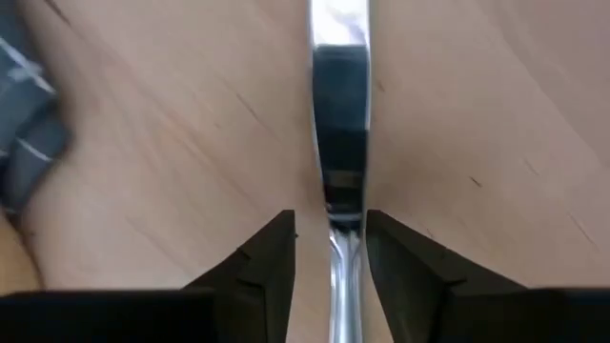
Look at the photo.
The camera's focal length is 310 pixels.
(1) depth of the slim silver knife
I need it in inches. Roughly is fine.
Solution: 4
